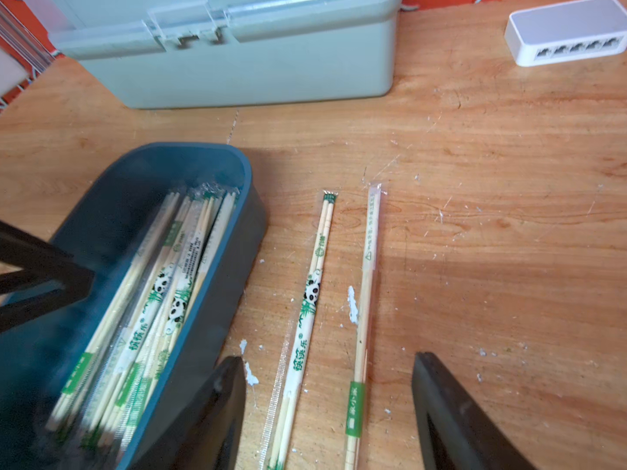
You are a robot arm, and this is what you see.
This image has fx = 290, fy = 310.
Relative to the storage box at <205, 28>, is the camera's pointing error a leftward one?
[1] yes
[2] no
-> 2
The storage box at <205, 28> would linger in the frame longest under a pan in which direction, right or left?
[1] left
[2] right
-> 1
